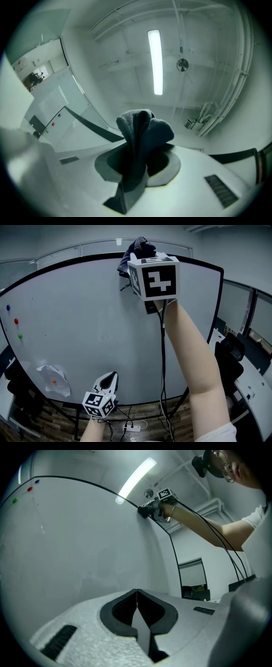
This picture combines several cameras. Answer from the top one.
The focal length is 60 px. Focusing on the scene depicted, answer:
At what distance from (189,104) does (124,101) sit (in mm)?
2853

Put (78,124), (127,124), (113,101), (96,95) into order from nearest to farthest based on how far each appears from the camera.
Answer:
1. (127,124)
2. (78,124)
3. (96,95)
4. (113,101)

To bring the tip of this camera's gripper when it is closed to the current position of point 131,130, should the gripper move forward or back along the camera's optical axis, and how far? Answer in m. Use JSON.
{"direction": "back", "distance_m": 0.034}

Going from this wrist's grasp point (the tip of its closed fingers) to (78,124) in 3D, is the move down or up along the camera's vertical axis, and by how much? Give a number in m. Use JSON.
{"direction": "down", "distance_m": 0.422}

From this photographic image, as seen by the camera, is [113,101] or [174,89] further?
[113,101]

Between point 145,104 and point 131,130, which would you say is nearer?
point 131,130

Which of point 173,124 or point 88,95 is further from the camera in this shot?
point 173,124

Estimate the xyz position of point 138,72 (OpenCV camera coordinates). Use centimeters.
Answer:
(2.2, -117.5, 191.0)

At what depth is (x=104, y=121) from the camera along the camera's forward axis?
2.353m

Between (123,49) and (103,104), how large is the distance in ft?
6.390

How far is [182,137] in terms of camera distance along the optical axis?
1764 millimetres

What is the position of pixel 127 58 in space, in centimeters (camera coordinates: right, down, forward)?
(-31.3, -153.8, 163.4)

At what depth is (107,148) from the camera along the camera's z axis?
0.066 meters

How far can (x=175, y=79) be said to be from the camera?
5.391 feet

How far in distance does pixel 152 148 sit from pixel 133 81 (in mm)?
2379

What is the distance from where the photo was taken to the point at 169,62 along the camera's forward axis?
1382mm

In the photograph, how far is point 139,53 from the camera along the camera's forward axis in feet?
4.780

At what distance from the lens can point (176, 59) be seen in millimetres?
1247

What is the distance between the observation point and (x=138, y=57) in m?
1.544

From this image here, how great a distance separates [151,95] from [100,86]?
1.879 m

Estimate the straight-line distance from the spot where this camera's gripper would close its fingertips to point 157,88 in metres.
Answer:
1.256

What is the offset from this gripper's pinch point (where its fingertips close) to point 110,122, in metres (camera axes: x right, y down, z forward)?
(-1.200, 0.544, 2.526)

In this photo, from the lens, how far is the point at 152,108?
264.3 cm

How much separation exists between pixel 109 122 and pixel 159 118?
2062 mm

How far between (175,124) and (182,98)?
94.7cm

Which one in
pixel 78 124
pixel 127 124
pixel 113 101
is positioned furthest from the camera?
pixel 113 101

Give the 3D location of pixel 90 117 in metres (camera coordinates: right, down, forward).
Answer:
(-1.562, 0.283, 1.814)
